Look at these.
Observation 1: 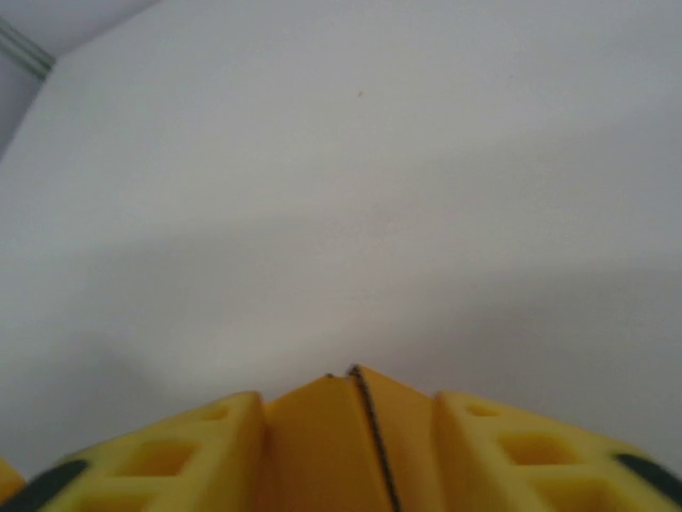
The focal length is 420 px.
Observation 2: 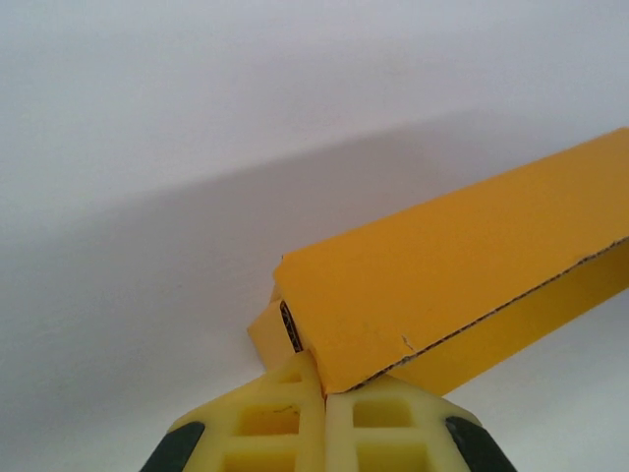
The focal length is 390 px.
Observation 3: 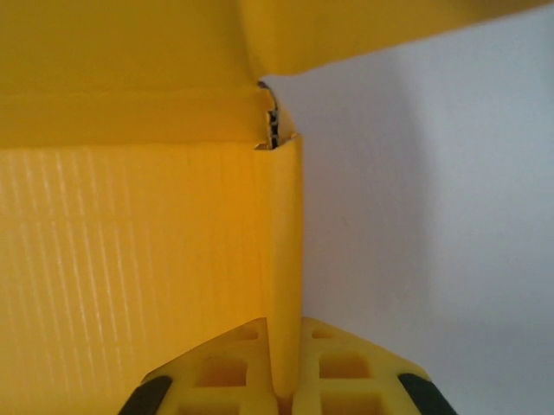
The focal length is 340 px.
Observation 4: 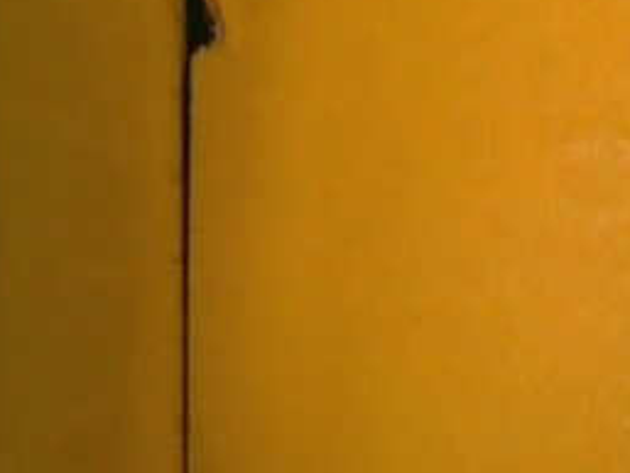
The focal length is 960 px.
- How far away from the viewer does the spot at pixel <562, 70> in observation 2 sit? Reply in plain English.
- The camera is separated from the spot at pixel <562, 70> in observation 2 by 28.2 cm.
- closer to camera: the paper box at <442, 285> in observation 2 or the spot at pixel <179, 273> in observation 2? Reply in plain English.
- For the paper box at <442, 285> in observation 2 versus the spot at pixel <179, 273> in observation 2, closer to the camera is the paper box at <442, 285> in observation 2.
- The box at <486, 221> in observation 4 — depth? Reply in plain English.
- The range from the camera to the box at <486, 221> in observation 4 is 6.3 cm.
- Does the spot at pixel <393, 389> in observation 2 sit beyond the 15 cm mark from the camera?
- No
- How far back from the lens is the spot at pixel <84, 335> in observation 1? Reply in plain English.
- Along the camera's viewing axis, the spot at pixel <84, 335> in observation 1 is 31.8 cm out.
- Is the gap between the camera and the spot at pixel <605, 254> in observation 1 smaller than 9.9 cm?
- No
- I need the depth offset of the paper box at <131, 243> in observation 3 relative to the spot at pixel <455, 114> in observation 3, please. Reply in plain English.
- The paper box at <131, 243> in observation 3 is more remote from the camera than the spot at pixel <455, 114> in observation 3 by 2.2 cm.
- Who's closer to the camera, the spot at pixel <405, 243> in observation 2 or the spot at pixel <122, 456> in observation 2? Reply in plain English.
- Of the two, the spot at pixel <405, 243> in observation 2 and the spot at pixel <122, 456> in observation 2, the one nearest the camera is the spot at pixel <405, 243> in observation 2.
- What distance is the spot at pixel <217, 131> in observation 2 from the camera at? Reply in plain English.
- The spot at pixel <217, 131> in observation 2 sits 20.1 cm from the camera.
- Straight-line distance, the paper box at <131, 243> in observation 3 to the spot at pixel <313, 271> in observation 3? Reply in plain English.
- As the crow flies, the paper box at <131, 243> in observation 3 to the spot at pixel <313, 271> in observation 3 is 5.4 cm.
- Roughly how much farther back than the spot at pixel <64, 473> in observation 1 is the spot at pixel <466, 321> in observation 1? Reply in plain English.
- The depth of the spot at pixel <466, 321> in observation 1 minus the depth of the spot at pixel <64, 473> in observation 1 comes out to 12.7 cm.
